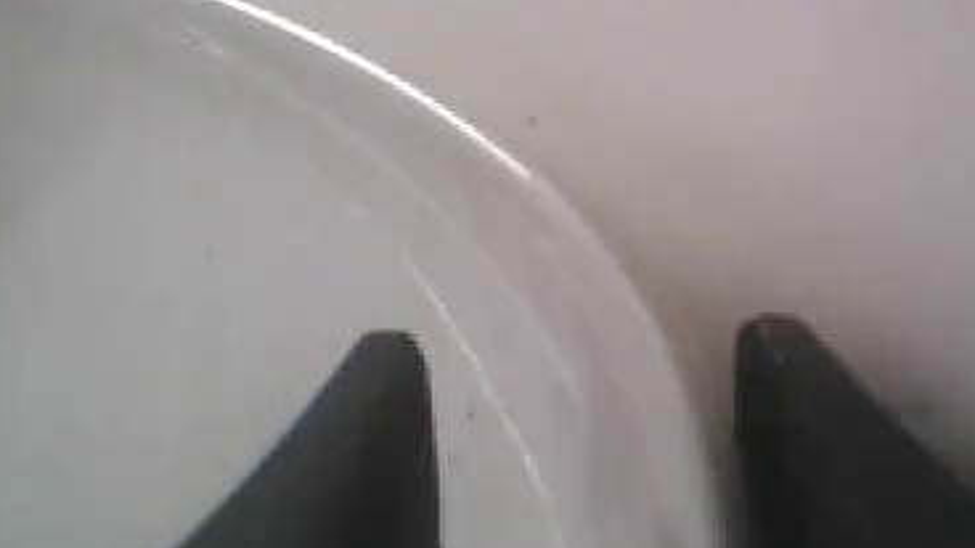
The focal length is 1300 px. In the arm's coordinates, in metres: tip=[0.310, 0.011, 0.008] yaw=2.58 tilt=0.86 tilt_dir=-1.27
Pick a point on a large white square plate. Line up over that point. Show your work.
Large white square plate: pixel (112, 308)
Where the gripper would land: (580, 491)
Error right in the image ≈ -0.079 m
Error up in the image ≈ 0.018 m
Image right, in the arm's axes = (cos(yaw), sin(yaw)) = (cos(2.58), sin(2.58)) = (-0.846, 0.533)
Image up, in the arm's axes = (-sin(yaw), cos(yaw)) = (-0.533, -0.846)
Move = error right · image right + error up · image up = -0.079 · (-0.846, 0.533) + 0.018 · (-0.533, -0.846) = (0.057, -0.057) m
Target = tip + move = (0.310, 0.011) + (0.057, -0.057) = (0.367, -0.046) m
Length of the move = √(0.057² + (-0.057)²) = 0.081 m
Lined up before the move (within 0.02 m)? 0.081 ≥ 0.02, so no
